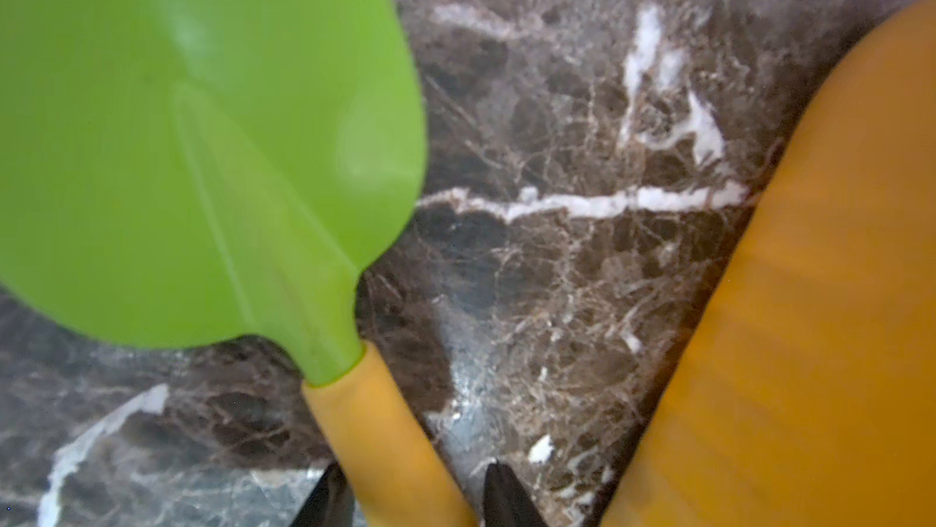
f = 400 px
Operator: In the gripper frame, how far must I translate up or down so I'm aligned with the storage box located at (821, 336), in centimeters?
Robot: up 3.5 cm
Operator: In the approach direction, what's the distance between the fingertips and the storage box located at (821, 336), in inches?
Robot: 0.3 in
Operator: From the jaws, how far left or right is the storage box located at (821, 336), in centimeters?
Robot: right 8.8 cm
